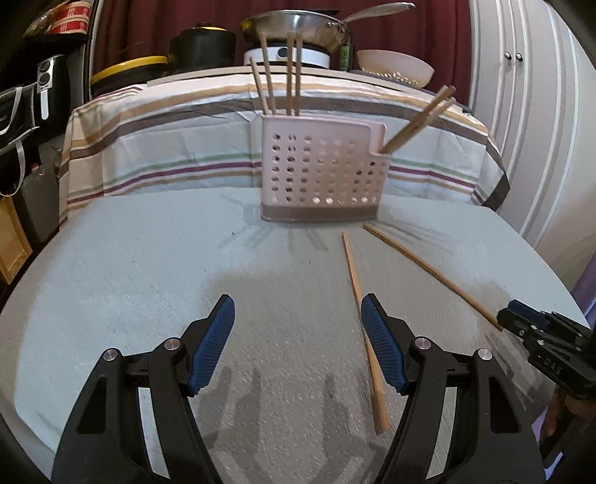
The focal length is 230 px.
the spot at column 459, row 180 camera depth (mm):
489
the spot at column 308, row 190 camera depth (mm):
303
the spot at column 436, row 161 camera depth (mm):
486
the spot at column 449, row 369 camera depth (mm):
61
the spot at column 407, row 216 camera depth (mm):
366
